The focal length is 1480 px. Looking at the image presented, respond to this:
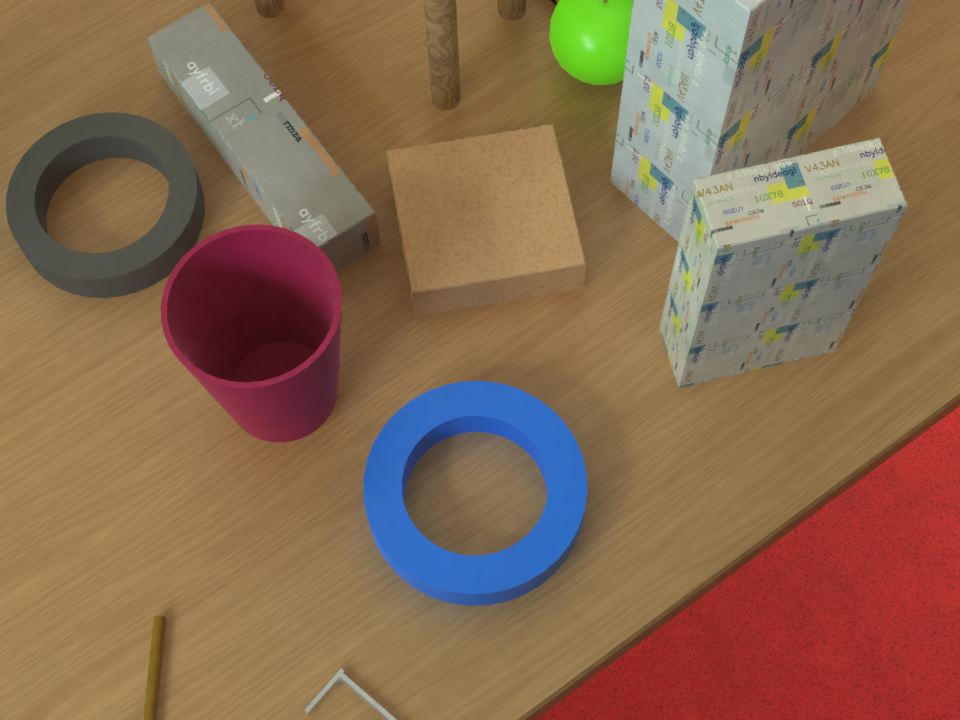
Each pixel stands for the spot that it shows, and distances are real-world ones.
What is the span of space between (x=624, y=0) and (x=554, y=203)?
0.419 feet

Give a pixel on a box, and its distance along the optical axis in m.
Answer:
(485, 220), 0.818 m

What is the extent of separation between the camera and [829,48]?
759 mm

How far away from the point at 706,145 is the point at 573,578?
0.232m

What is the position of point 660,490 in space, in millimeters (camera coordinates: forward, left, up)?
(786, -96, -69)

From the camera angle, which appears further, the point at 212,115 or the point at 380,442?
the point at 212,115

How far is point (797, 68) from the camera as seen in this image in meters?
0.743

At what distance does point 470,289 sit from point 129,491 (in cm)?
21.3

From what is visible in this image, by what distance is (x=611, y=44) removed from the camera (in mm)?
842

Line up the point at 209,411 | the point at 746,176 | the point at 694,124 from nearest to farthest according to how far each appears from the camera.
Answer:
the point at 746,176
the point at 694,124
the point at 209,411

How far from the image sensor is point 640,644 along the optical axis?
4.476ft

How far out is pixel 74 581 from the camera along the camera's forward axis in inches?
30.38

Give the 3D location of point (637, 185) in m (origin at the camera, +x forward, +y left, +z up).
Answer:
(0.836, -0.089, 0.099)

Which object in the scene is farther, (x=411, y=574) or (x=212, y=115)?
(x=212, y=115)

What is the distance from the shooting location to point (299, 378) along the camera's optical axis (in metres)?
0.706

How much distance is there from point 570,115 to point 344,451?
0.247m

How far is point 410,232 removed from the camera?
816 millimetres

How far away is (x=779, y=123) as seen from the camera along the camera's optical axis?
2.586 ft
